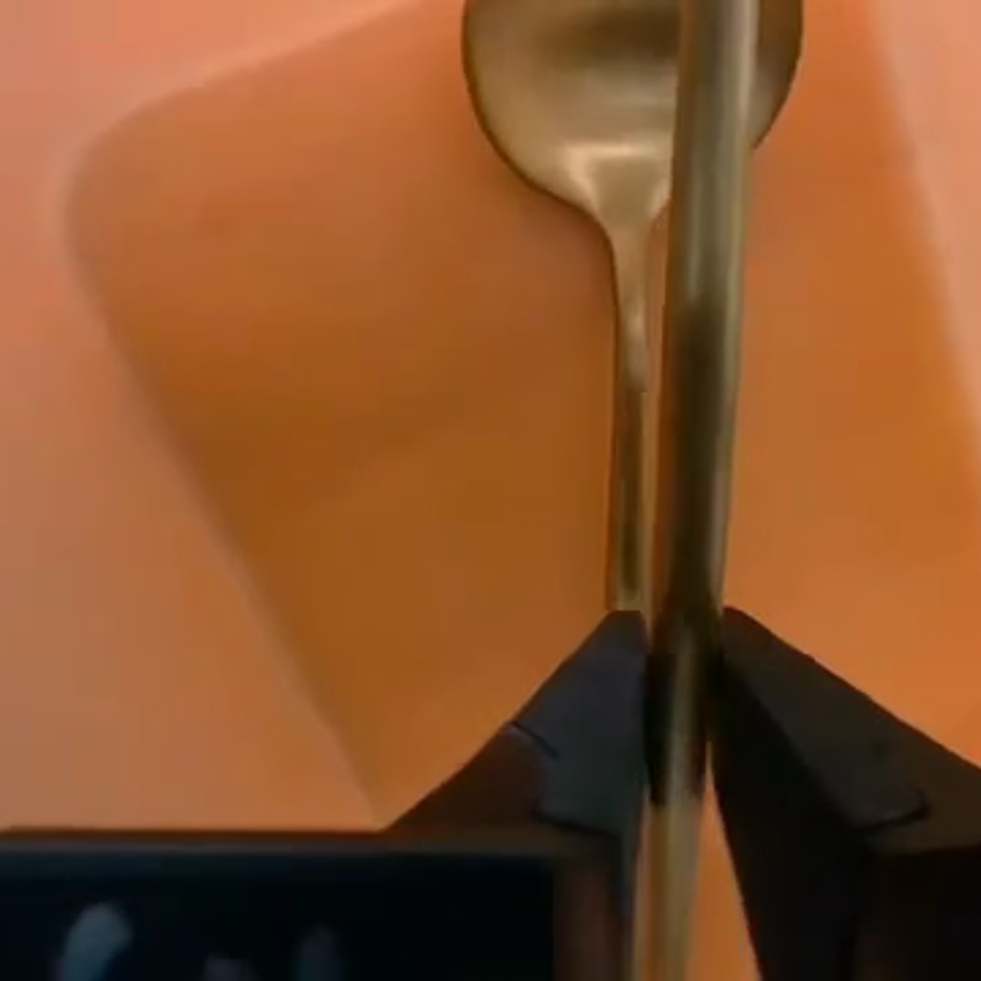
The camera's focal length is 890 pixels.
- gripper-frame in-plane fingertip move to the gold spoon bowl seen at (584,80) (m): left 0.012 and up 0.066
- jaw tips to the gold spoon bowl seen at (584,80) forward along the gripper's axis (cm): 2.0
